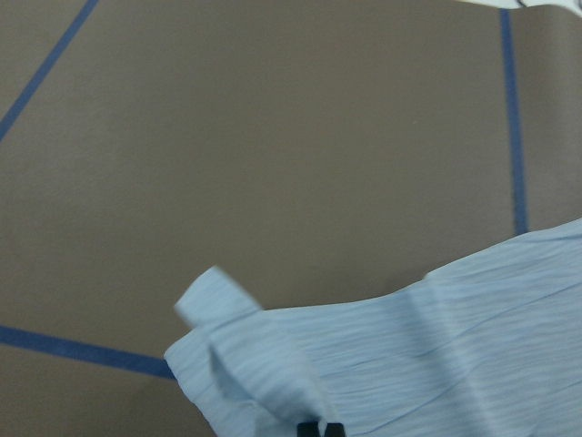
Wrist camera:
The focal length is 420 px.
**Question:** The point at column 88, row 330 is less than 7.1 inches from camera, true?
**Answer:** nope

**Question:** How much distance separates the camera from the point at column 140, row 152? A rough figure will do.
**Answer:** roughly 32 centimeters

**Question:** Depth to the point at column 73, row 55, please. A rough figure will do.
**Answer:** roughly 36 centimeters

